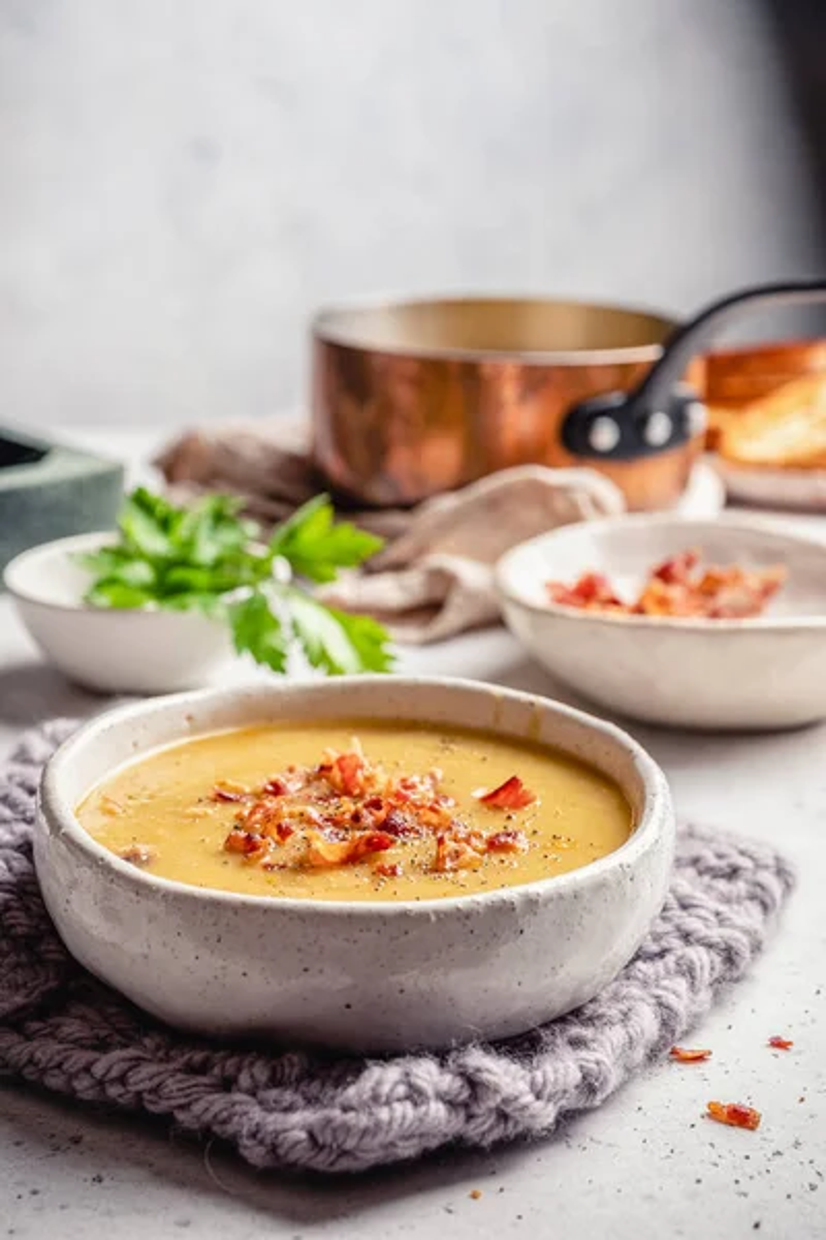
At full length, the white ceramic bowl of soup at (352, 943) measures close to 14.9 centimetres.
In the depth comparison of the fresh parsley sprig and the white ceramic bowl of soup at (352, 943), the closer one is the white ceramic bowl of soup.
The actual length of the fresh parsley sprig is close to 10.6 centimetres.
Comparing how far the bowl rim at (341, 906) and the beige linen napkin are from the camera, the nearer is the bowl rim.
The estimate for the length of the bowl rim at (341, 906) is 15.9 centimetres.
